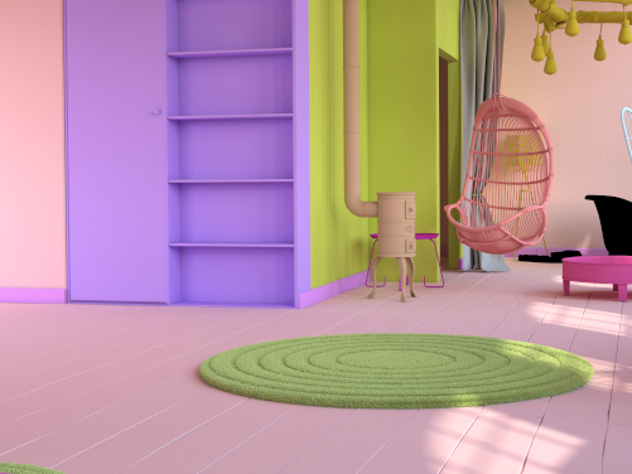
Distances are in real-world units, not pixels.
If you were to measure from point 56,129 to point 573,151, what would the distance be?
6.51m

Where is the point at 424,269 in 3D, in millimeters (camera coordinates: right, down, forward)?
(971, 286, 10011)

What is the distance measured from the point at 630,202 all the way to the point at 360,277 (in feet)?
12.7

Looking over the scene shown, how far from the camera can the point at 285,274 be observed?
8312 mm

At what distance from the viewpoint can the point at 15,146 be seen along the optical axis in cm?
861

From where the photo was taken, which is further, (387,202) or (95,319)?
(387,202)

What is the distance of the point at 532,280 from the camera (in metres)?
10.1

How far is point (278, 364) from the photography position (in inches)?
211

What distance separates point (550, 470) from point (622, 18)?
19.9ft

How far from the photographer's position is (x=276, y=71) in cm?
825

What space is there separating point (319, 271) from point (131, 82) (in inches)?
79.1

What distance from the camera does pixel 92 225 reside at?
27.7 ft

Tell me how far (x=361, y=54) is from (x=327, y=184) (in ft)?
5.33

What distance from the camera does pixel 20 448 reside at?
399 centimetres

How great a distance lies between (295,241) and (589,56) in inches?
237

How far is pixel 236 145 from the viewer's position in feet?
27.4

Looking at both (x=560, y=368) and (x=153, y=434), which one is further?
(x=560, y=368)

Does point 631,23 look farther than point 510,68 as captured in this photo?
No

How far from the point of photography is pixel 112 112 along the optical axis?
8352 mm

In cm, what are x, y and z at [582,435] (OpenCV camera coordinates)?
(97, 72, 408)

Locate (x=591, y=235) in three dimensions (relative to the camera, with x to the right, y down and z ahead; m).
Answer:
(3.15, -0.02, 12.76)

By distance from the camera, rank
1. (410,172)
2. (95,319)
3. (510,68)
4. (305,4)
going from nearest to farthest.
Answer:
1. (95,319)
2. (305,4)
3. (410,172)
4. (510,68)

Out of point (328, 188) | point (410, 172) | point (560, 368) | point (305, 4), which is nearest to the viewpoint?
point (560, 368)
